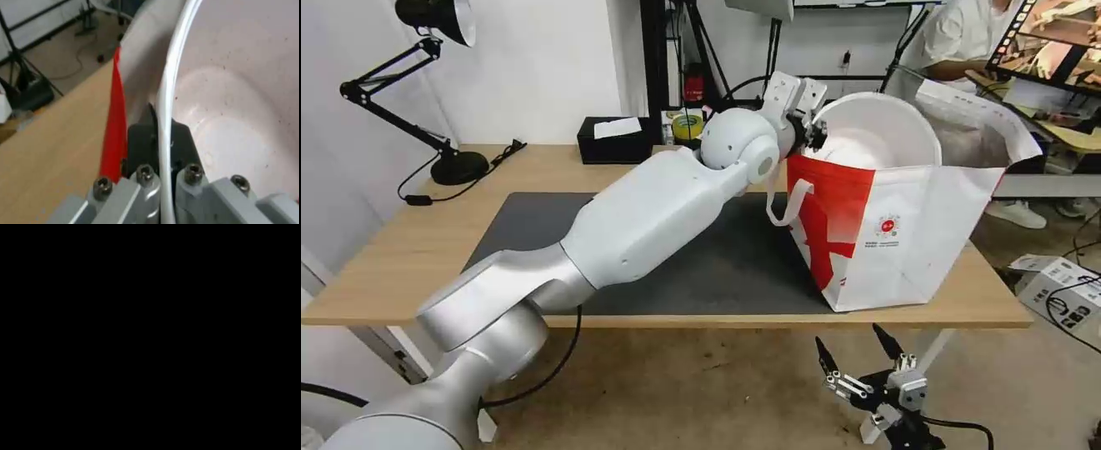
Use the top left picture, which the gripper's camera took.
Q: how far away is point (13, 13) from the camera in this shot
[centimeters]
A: 224.8 cm
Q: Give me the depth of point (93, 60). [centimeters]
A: 227.6 cm
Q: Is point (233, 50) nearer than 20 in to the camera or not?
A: yes
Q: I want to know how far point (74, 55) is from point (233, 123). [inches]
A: 94.0 in
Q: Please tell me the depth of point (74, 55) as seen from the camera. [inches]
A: 93.2 in
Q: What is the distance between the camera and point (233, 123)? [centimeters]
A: 22.8 cm
